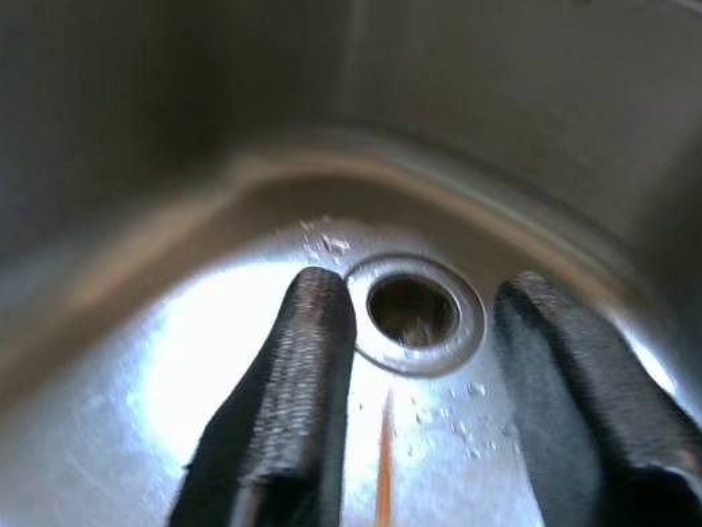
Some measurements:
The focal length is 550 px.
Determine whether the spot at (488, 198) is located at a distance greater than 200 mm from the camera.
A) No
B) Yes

B

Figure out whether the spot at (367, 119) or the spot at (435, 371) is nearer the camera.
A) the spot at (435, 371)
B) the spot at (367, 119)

A

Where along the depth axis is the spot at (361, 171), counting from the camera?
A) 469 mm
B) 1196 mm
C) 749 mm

A

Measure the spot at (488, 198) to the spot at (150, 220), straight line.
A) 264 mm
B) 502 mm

A

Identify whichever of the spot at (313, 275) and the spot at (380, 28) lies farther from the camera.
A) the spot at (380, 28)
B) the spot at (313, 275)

A

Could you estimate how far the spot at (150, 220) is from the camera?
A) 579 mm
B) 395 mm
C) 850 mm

B

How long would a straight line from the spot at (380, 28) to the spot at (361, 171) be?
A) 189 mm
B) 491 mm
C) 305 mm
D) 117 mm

D

